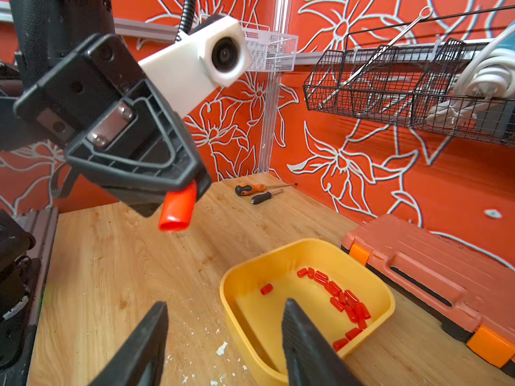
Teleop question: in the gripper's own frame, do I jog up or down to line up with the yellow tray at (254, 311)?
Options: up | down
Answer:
down
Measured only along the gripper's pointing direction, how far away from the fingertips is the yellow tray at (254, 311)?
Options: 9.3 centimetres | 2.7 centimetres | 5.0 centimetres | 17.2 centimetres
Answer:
17.2 centimetres
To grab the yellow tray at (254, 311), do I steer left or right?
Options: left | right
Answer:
right
